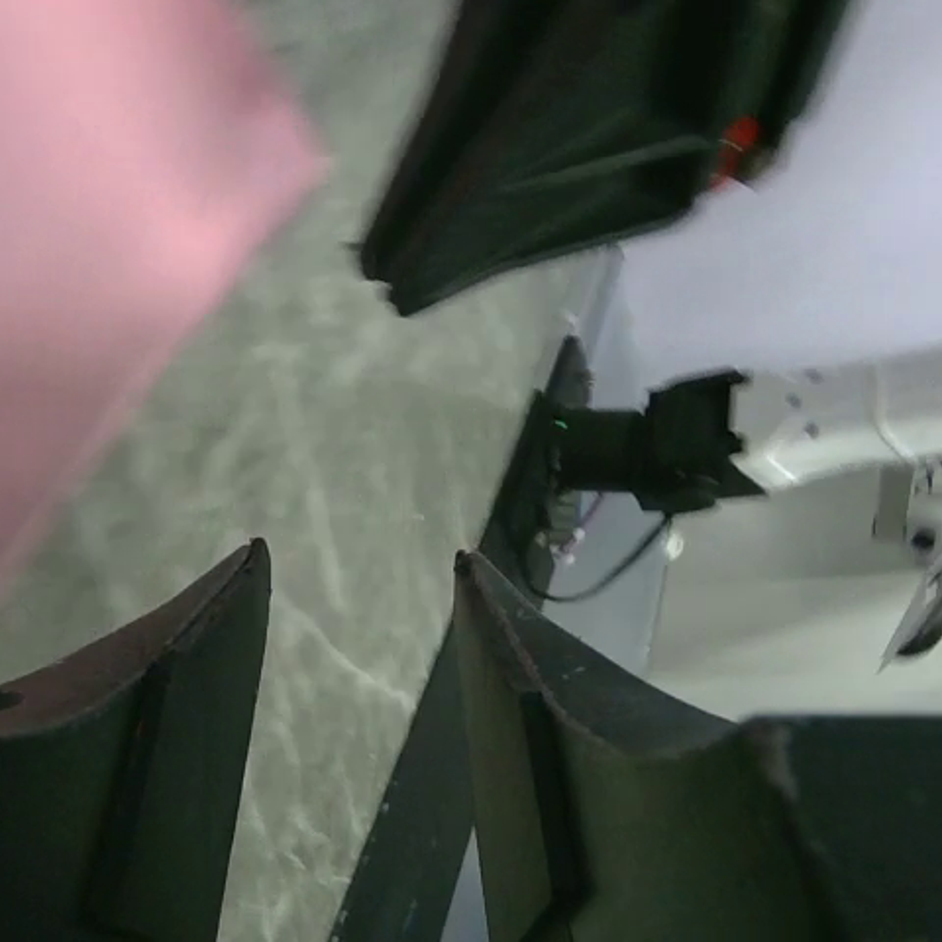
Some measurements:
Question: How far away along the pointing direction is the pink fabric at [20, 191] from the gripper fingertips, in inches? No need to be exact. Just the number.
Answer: 4

